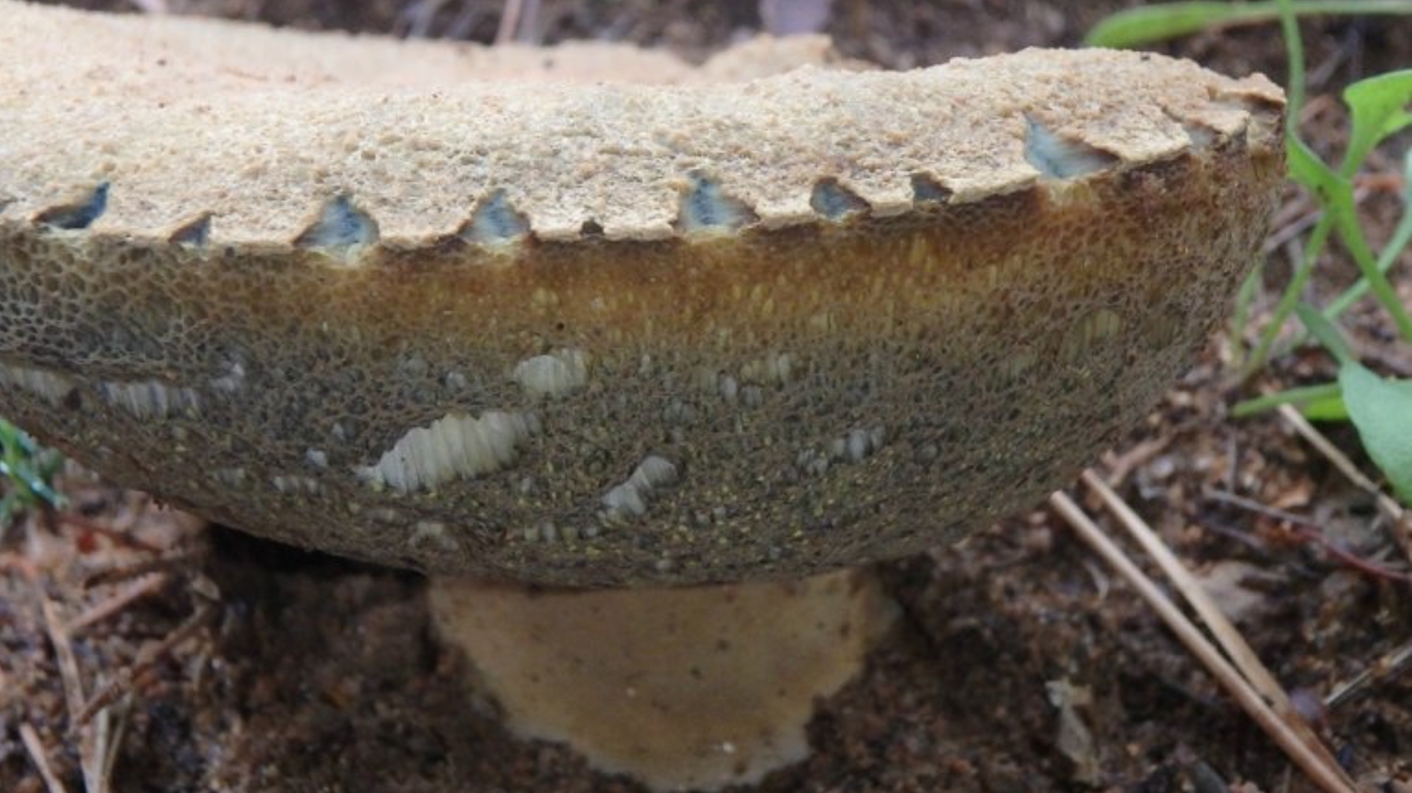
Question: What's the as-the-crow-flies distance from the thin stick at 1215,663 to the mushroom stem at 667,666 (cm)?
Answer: 4.1 centimetres

